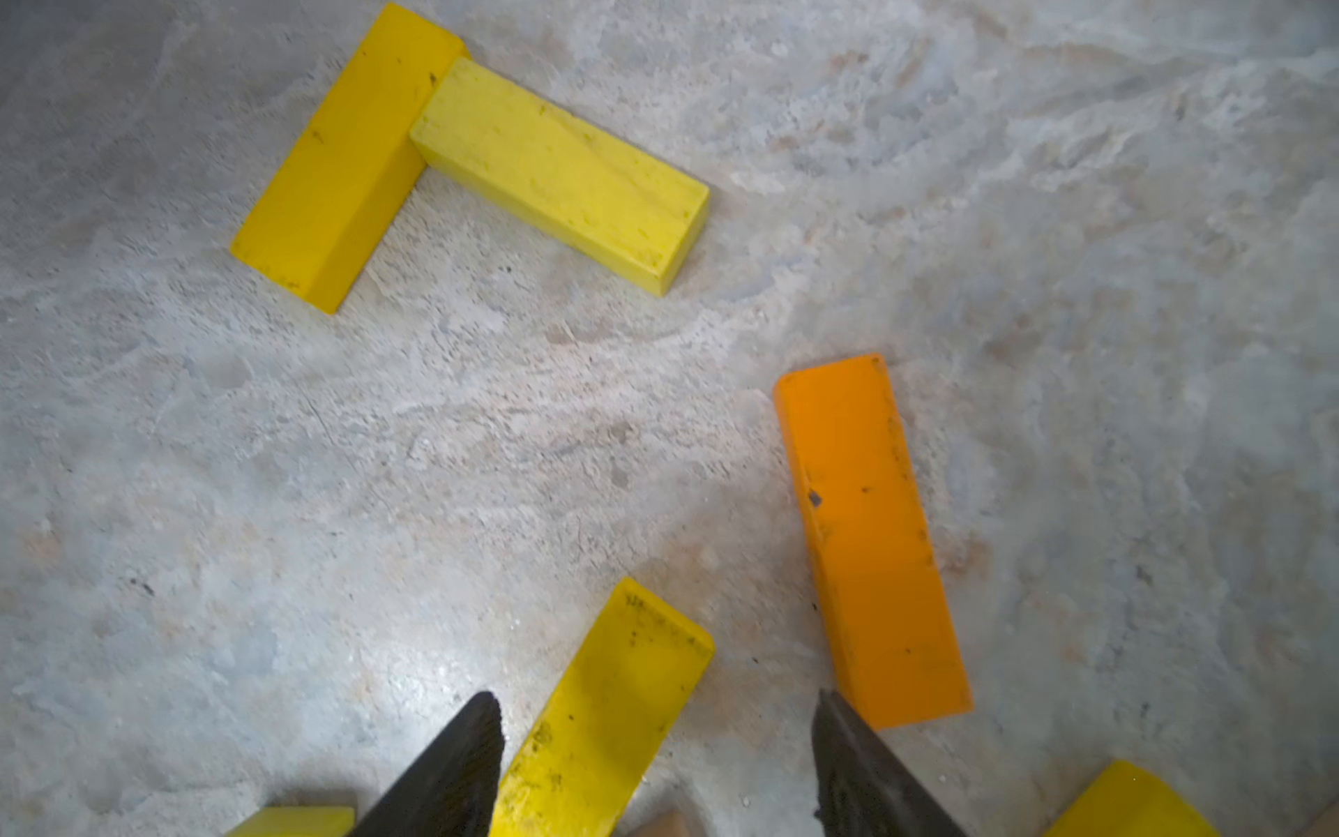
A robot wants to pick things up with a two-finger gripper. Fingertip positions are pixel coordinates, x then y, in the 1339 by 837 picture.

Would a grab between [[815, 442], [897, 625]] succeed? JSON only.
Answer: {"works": false, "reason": "too_narrow"}

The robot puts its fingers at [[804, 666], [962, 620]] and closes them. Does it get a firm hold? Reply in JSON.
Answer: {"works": true}

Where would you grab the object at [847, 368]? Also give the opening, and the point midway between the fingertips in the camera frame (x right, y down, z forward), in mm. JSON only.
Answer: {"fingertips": [[766, 549], [945, 513]], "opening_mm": 51, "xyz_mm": [59, 24, 134]}

